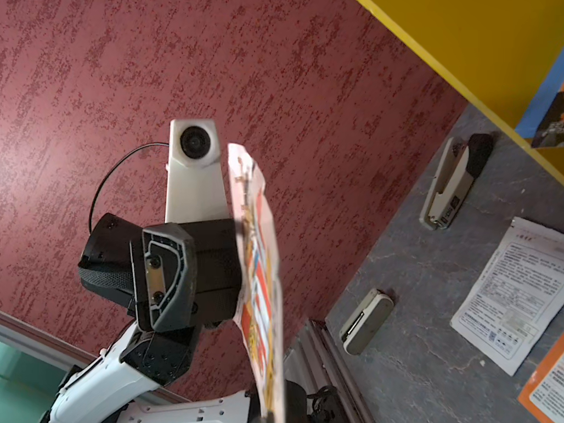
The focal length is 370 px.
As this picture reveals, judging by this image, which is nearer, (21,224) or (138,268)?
(138,268)

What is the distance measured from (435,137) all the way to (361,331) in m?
0.414

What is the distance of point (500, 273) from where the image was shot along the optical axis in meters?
0.427

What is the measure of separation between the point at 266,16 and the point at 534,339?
1.969 ft

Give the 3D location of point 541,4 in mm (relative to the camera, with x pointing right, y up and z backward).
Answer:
(215, 159, -316)

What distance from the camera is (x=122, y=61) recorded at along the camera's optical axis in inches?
25.32

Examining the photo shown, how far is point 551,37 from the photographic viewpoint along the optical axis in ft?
1.053

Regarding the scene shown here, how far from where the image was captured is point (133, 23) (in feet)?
2.083

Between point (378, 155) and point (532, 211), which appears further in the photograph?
point (378, 155)

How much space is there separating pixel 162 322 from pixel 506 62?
0.330m

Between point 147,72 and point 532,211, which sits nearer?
point 532,211

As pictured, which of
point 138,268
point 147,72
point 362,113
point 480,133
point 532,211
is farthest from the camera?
point 362,113

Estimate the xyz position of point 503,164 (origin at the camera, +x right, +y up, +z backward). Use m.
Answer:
(0.312, 0.060, -0.527)

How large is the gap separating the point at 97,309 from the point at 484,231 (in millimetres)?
691

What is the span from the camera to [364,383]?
53.7 centimetres

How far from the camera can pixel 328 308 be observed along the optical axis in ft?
2.632

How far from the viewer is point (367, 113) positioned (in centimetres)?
73.0

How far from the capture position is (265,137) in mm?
706

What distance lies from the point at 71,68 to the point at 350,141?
1.676 feet

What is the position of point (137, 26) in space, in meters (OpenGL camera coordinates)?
(-0.245, 0.291, -0.637)

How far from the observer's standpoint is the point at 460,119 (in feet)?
2.250

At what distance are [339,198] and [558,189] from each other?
383 mm

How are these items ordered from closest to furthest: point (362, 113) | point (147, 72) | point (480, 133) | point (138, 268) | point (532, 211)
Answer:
point (138, 268), point (532, 211), point (480, 133), point (147, 72), point (362, 113)
